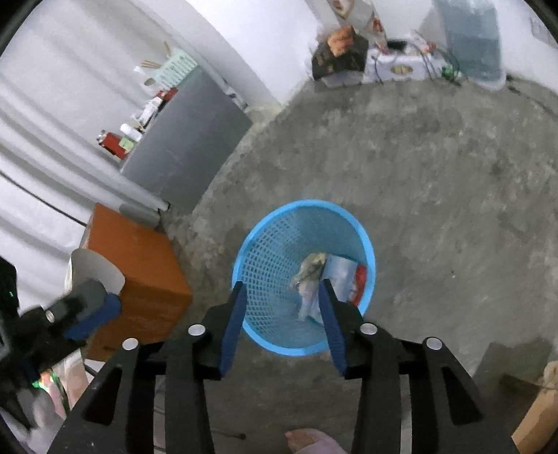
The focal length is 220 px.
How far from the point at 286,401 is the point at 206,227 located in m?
0.701

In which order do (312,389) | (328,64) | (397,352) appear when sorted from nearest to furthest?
(397,352) → (312,389) → (328,64)

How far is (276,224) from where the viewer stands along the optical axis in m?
0.432

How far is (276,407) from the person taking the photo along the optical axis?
44.2 centimetres

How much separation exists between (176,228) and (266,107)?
0.766 metres

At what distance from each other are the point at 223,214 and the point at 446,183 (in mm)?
768

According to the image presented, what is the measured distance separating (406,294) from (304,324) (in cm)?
23.2

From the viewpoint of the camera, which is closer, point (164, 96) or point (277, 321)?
point (277, 321)

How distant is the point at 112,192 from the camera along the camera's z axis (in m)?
0.925

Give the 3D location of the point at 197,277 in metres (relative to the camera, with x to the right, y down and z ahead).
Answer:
(-0.311, 0.188, 0.800)

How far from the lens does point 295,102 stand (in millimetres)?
948

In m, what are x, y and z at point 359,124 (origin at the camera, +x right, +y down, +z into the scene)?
(0.275, -0.356, 0.686)

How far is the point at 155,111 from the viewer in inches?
29.69

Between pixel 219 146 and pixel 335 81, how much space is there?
0.600 meters

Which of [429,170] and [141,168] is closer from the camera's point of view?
[429,170]

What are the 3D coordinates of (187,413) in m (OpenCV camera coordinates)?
(-0.024, 0.048, 0.040)

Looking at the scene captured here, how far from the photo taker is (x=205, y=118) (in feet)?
2.866

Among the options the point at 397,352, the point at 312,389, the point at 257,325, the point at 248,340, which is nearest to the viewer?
the point at 397,352

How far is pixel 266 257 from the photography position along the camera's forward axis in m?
0.448

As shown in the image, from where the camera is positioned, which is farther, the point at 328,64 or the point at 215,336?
the point at 328,64

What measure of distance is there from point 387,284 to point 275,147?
0.660 meters

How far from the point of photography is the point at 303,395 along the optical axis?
0.429 m

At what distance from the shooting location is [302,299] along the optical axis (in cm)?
49.3
